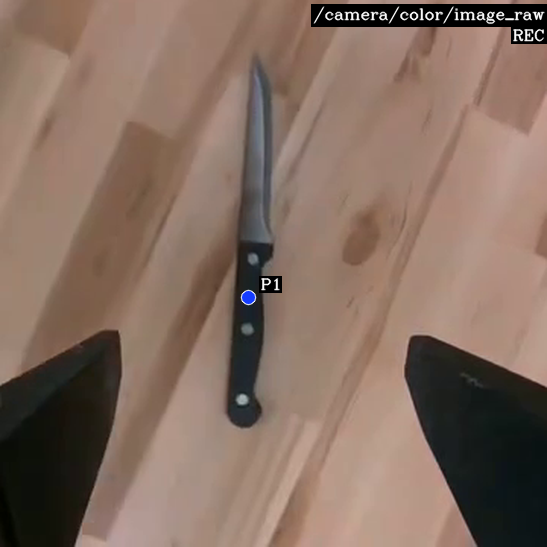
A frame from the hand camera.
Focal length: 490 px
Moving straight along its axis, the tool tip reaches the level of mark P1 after sixteen centimetres.
